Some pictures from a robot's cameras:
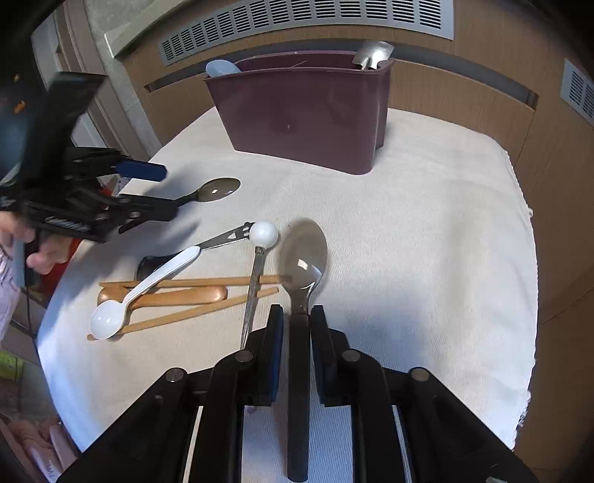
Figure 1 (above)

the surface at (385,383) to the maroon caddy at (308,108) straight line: 191 mm
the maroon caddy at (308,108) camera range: 163 mm
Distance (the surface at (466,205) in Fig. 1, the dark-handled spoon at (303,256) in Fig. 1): 154 mm
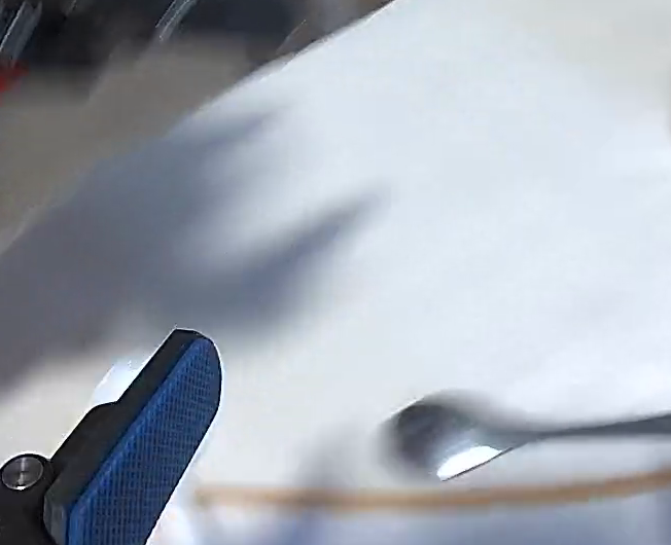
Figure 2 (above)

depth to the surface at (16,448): 217 mm
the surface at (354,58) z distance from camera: 323 mm
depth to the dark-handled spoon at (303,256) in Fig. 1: 146 mm
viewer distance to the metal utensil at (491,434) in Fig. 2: 194 mm
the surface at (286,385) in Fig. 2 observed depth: 219 mm
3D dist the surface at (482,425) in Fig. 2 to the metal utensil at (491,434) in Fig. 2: 5 mm
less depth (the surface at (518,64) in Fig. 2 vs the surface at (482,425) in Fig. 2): the surface at (482,425) in Fig. 2
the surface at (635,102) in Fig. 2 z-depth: 269 mm
